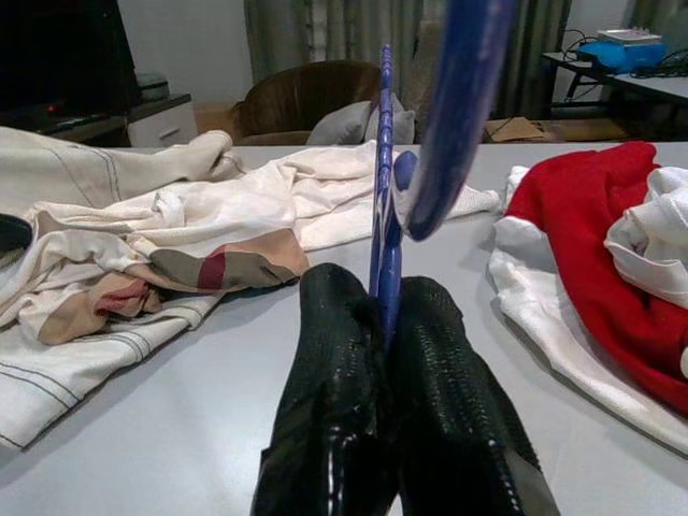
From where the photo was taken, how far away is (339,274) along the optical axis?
8.7 cm

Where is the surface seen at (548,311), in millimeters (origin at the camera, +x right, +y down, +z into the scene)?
(135, 36, 286)

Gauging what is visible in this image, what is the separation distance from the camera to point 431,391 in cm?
6.3

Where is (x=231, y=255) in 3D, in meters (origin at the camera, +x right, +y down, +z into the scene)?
(-0.087, -0.001, 0.339)

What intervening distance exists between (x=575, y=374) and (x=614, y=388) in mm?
19

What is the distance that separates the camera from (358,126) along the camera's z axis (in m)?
1.329

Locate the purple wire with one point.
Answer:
(383, 161)

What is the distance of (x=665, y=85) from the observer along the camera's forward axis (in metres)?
1.048

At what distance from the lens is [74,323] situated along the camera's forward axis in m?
0.291

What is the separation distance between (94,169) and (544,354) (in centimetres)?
43.1

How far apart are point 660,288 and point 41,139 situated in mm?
555

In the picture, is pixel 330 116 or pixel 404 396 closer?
pixel 404 396

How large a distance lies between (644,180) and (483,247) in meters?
0.172

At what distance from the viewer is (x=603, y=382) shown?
240 mm

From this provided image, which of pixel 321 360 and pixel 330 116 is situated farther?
pixel 330 116

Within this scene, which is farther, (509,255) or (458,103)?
(509,255)

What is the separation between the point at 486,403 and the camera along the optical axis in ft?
0.198

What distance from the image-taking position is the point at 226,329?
314 millimetres
